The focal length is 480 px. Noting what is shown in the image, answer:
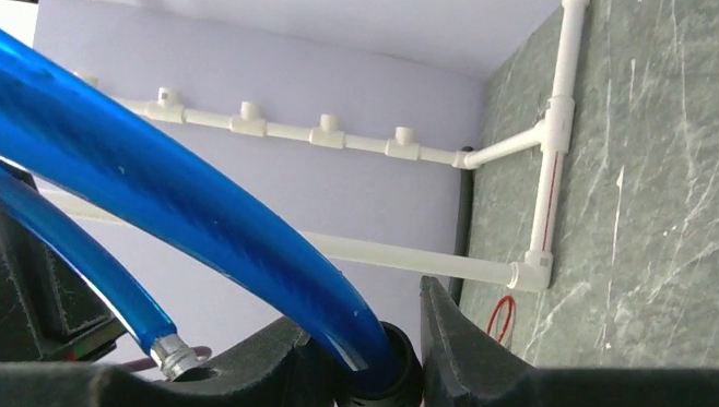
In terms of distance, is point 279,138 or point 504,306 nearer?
point 504,306

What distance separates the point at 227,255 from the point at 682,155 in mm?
420

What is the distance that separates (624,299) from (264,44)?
2.652 feet

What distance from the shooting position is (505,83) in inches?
33.86

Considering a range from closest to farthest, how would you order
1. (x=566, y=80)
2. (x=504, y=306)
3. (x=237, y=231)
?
(x=237, y=231), (x=566, y=80), (x=504, y=306)

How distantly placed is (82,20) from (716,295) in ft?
3.54

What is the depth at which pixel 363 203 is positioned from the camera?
3.136ft

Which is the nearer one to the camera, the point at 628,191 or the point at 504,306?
the point at 628,191

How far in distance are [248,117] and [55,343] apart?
739 mm

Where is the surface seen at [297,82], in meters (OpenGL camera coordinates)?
(-0.121, 0.241, -0.968)

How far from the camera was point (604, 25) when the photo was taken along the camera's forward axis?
0.54m

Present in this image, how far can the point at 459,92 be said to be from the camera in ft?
3.27

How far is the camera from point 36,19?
95.1cm

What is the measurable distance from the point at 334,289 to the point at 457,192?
913 millimetres

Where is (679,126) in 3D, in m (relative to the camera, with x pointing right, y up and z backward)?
(0.273, 0.067, -0.383)

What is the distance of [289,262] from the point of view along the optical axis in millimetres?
75

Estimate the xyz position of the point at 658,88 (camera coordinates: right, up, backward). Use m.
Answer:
(0.276, 0.107, -0.418)

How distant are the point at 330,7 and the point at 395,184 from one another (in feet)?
1.14

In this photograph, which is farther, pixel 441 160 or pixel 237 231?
pixel 441 160

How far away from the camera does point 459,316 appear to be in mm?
102

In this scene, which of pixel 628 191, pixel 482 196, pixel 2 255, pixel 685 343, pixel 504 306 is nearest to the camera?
pixel 2 255

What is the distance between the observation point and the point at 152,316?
0.495 ft

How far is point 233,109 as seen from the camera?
0.94 meters
